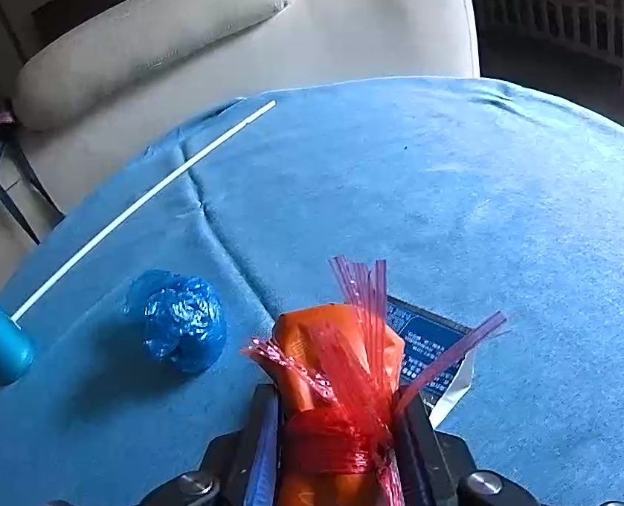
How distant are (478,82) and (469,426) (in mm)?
514

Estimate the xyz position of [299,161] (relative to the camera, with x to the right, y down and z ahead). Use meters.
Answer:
(-0.016, -0.111, 0.546)

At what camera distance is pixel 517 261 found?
32.9 cm

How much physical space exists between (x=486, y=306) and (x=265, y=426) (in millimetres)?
250

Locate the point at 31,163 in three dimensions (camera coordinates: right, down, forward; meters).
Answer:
(-0.488, -0.162, 0.677)

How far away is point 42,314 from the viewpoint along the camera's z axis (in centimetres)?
47.6

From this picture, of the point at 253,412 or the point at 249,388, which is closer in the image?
the point at 253,412

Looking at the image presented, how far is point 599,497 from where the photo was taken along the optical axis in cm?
18.5

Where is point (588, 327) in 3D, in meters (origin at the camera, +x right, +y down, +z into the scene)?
(0.188, 0.048, 0.267)

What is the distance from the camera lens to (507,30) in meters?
2.01

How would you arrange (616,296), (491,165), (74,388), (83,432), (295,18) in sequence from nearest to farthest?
1. (616,296)
2. (83,432)
3. (74,388)
4. (491,165)
5. (295,18)

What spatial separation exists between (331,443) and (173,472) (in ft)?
0.75

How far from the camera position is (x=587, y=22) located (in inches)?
59.08

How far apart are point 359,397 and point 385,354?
0.050 ft

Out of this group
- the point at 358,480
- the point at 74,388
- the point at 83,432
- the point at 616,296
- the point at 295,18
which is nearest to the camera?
the point at 358,480

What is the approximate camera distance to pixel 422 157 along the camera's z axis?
0.48 meters

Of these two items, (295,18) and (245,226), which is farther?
(295,18)

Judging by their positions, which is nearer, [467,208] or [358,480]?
[358,480]

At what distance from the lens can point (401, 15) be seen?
75.3 centimetres

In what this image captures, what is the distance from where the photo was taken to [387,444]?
0.342 ft

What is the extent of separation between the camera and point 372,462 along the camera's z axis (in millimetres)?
102

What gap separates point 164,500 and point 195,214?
475 mm

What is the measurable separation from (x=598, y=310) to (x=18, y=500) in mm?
482
